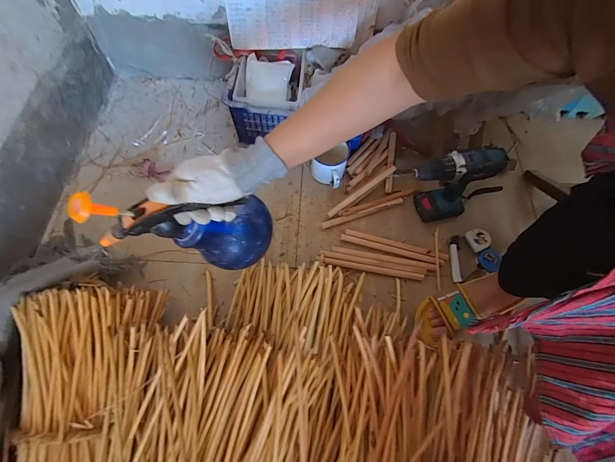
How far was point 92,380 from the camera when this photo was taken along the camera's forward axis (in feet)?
1.585

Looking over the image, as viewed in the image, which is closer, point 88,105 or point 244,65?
point 244,65

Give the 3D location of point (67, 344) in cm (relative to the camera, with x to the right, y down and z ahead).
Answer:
(-38.3, 18.2, 47.7)

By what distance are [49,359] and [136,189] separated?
1.418 feet

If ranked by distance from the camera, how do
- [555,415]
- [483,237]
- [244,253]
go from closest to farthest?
[555,415] < [244,253] < [483,237]

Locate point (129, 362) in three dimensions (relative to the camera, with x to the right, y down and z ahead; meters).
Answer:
(-0.290, 0.214, 0.486)

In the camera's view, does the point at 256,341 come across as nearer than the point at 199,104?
Yes

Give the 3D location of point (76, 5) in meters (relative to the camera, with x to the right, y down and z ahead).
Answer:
(-0.570, -0.556, 0.734)

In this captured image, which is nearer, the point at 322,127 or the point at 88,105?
the point at 322,127

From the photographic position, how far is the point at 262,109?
698mm

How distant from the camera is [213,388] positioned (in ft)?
1.604

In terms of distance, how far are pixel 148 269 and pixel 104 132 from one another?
44.9cm

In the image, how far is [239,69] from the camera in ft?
2.426

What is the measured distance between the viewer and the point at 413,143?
0.837 metres

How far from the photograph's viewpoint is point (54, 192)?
72.3cm

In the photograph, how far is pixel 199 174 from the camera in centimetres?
34.6

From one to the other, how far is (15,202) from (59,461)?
512mm

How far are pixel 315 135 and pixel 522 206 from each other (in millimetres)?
714

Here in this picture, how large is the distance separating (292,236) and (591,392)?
55.5 cm

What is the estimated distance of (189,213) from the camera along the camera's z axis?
0.388m

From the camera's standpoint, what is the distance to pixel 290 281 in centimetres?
63.6

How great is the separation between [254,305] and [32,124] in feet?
2.074

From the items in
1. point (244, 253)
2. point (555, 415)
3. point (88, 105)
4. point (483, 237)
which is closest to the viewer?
point (555, 415)
